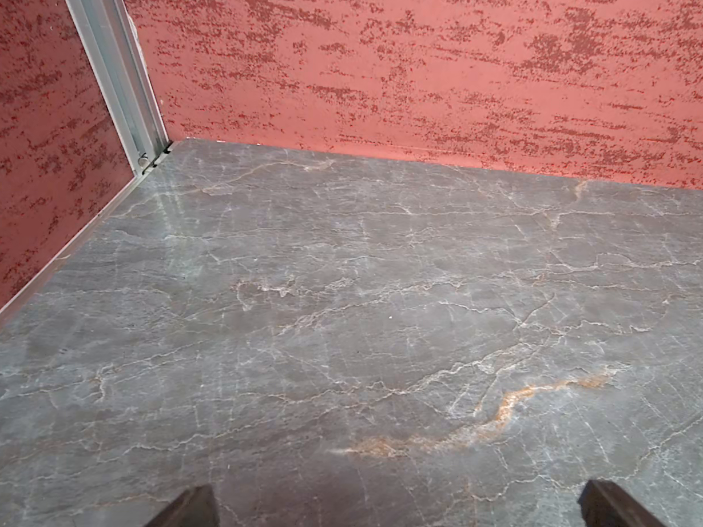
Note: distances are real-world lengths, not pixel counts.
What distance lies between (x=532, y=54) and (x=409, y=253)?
22.9cm

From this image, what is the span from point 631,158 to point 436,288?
31.0 cm

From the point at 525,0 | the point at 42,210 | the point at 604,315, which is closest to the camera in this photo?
the point at 604,315

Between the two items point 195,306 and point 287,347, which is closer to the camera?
point 287,347

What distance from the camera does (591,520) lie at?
83 millimetres

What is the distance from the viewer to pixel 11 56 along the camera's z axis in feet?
1.083

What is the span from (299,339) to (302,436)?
62 millimetres

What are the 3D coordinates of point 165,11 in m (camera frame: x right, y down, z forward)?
(-0.171, -0.220, 0.400)

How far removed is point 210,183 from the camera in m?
0.379

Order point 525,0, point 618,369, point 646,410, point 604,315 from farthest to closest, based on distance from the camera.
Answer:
point 525,0 → point 604,315 → point 618,369 → point 646,410

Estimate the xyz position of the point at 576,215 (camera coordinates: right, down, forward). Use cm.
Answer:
(21.7, -4.3, 34.9)

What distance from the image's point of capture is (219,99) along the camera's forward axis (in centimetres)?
44.1

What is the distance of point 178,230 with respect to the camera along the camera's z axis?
32.9 centimetres

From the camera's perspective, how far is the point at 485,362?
231 millimetres

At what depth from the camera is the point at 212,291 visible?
280 millimetres

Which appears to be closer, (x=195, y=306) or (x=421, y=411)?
(x=421, y=411)

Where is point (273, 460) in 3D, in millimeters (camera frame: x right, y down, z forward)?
(-38, 92, 193)

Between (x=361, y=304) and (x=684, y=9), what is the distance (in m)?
0.380

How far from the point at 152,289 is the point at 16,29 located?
0.219 metres

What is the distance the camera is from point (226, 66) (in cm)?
41.9

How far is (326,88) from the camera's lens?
0.417 metres

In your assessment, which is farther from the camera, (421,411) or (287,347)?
(287,347)

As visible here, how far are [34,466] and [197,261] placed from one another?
0.473ft
